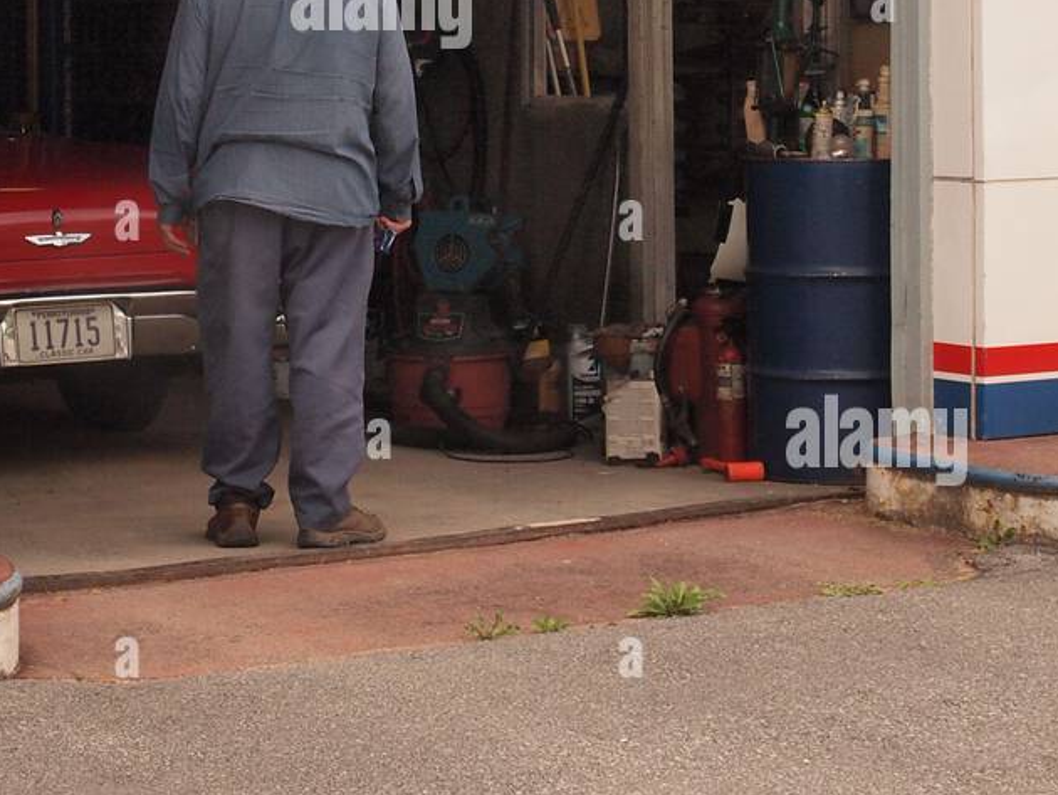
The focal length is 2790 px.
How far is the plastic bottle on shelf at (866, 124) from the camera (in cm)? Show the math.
Opposite edges: (867, 77), (867, 160)
Physical size ≈ 26.6 cm
Size in pixels = 160 − 77 = 83 px
Depth = focal length × physical size / size in pixels = 2790 × 26.6 / 83 = 894.1 cm
